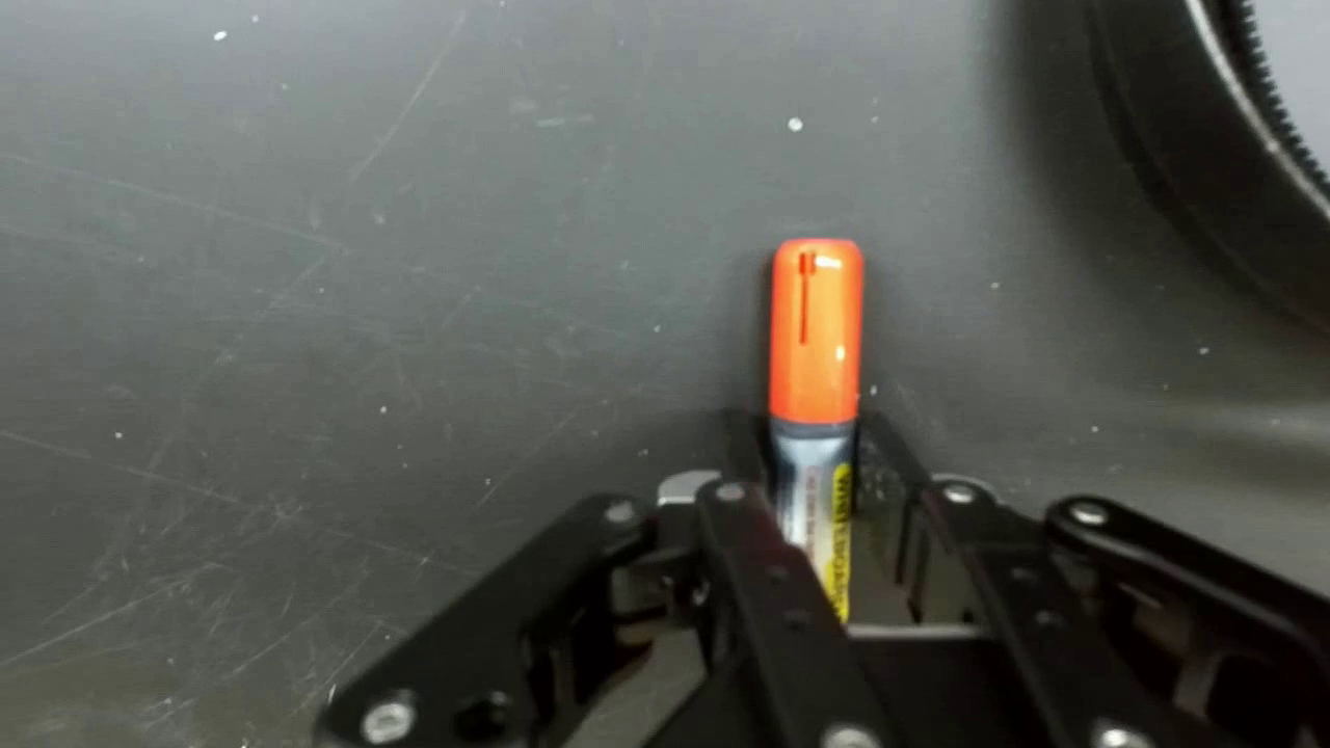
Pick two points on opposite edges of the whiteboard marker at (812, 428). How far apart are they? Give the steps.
Physical size ≈ 1.7 cm
Endpoints: (770, 427), (855, 431)
Size in the image = √((855 - 770)² + (431 - 427)²) = 85 px
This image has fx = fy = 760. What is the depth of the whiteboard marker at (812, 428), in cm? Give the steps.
Depth = focal length × physical size / size in the image = 760 × 1.7 / 85 = 15.2 cm
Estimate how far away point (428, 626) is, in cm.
9.5
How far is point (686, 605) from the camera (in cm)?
12.2
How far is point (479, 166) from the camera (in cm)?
16.3
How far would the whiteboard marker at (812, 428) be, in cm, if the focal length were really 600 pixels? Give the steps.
Depth = focal length × physical size / size in the image = 600 × 1.7 / 85 = 12.0 cm
